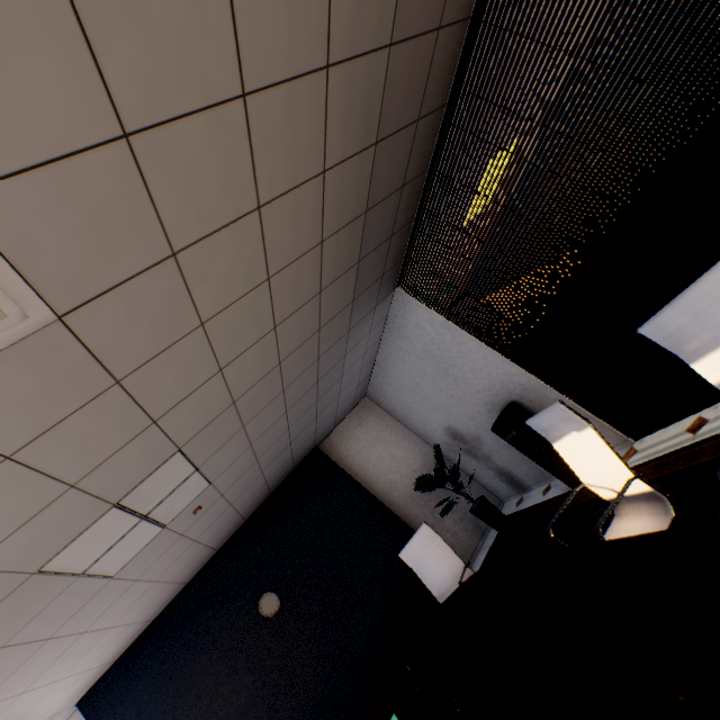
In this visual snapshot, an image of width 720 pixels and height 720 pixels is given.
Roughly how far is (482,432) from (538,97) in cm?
400

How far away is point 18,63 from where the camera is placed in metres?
0.91

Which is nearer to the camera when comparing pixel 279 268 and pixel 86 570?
pixel 279 268

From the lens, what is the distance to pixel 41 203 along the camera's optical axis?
3.65 ft

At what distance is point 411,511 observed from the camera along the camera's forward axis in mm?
5824

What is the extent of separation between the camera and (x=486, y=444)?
17.5 ft

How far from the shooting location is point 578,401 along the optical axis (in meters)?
3.77

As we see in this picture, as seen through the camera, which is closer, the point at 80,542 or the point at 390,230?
the point at 80,542

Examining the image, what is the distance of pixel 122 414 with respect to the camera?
1938mm

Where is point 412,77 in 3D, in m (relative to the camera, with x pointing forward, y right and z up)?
(2.22, 0.32, 1.74)

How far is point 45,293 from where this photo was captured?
1274mm

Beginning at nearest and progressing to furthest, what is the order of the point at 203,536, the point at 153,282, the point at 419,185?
the point at 153,282, the point at 419,185, the point at 203,536

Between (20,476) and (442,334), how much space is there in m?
3.87

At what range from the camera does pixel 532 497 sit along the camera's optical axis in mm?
5078

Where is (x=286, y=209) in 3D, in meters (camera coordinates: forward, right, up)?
(2.02, -0.41, 0.84)

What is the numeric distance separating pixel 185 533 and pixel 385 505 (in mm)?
2972

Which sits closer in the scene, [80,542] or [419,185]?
[80,542]

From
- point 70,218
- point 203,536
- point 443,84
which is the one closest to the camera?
point 70,218

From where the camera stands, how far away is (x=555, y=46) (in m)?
2.19

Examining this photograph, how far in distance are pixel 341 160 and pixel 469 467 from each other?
17.4 feet

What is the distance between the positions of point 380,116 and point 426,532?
358 centimetres

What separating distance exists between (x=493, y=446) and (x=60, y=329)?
16.8 ft

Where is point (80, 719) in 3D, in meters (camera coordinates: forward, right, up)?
(4.17, -3.24, -4.17)
